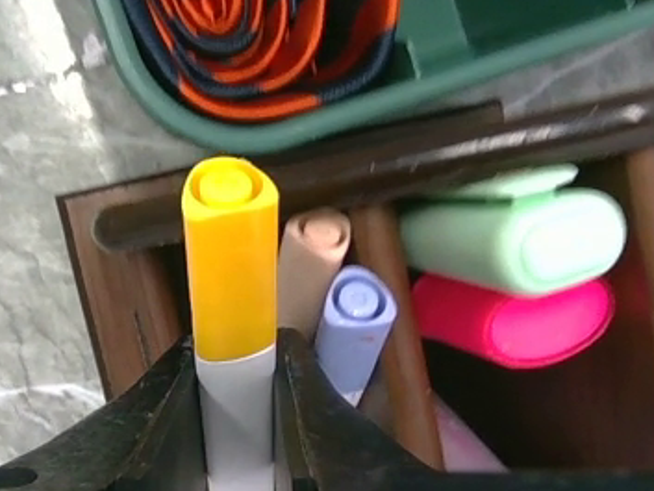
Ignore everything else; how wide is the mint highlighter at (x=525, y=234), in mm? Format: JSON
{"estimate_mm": 19}
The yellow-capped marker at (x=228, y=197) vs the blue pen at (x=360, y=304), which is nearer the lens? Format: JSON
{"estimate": "yellow-capped marker"}
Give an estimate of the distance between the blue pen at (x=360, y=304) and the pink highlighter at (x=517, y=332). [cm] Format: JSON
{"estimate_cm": 2.7}
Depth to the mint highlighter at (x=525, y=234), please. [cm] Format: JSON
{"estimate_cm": 11.2}
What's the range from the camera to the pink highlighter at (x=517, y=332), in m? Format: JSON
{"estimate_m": 0.123}
